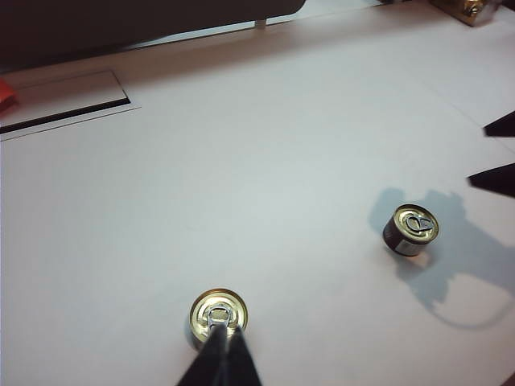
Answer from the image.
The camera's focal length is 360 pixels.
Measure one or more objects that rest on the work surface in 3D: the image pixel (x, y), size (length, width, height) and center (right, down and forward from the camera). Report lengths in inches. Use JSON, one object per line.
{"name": "small tin can", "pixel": [410, 227], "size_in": [2.1, 2.0, 1.5], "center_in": [7.3, 2.0, 17.8]}

